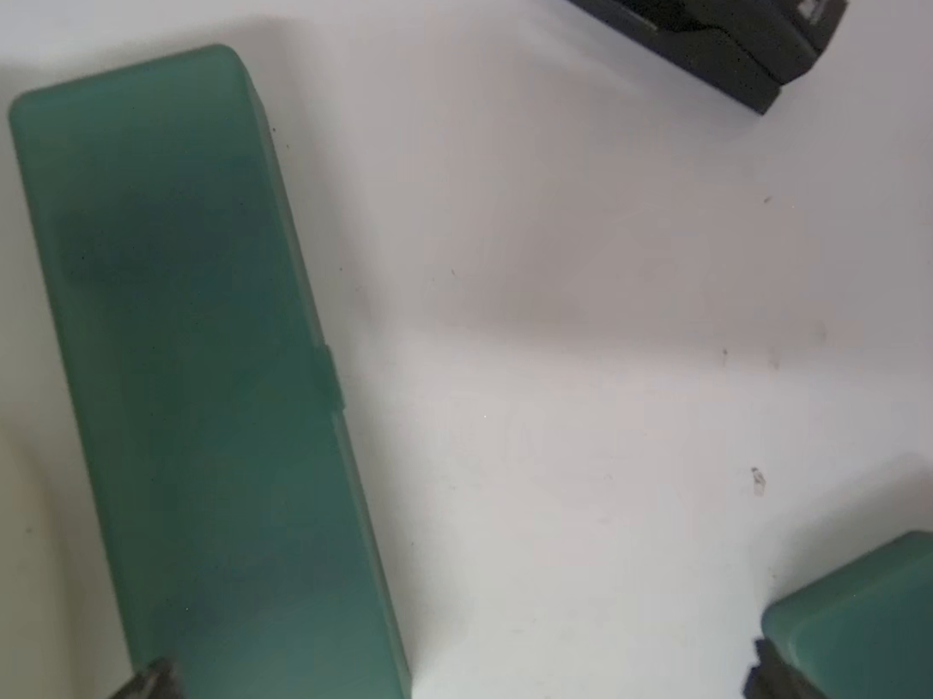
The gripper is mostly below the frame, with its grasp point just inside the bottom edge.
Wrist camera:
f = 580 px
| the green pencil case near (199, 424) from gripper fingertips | 11 centimetres |
